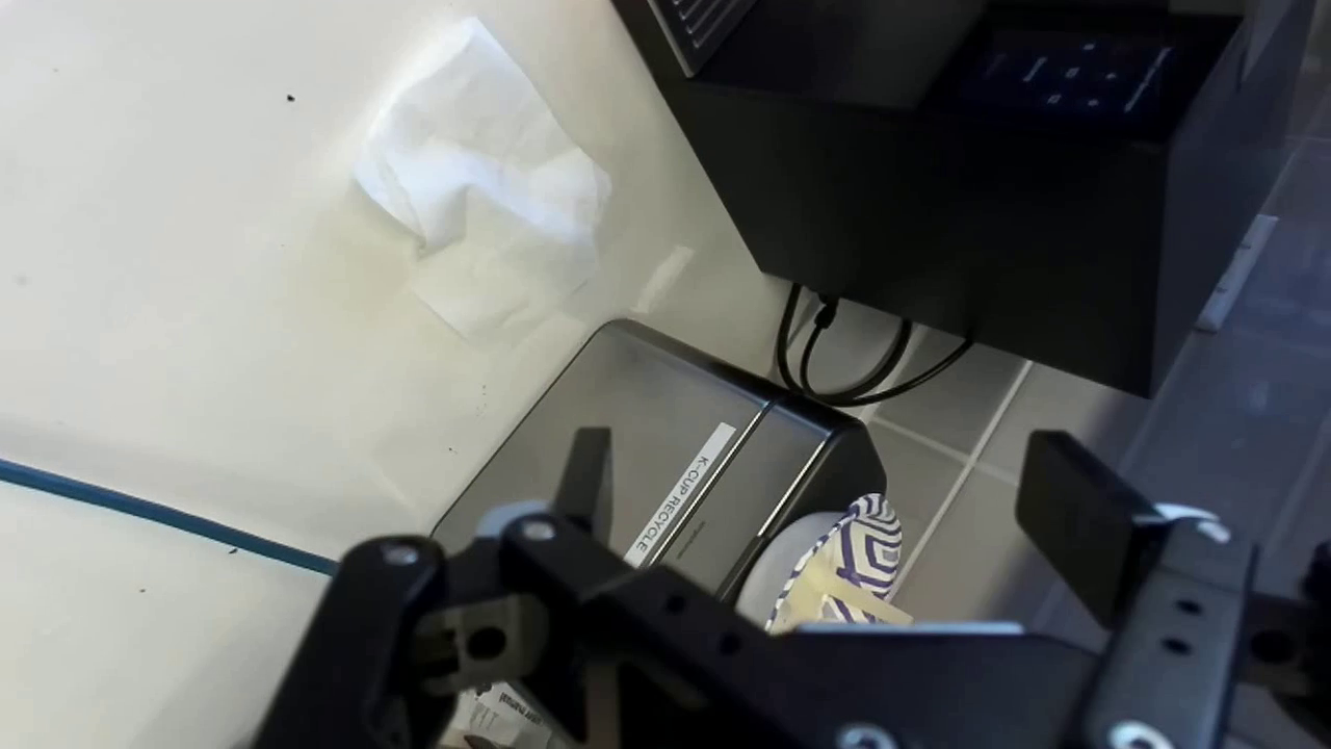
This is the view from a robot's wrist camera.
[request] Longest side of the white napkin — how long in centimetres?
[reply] 17.0
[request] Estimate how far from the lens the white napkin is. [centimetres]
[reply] 44.2
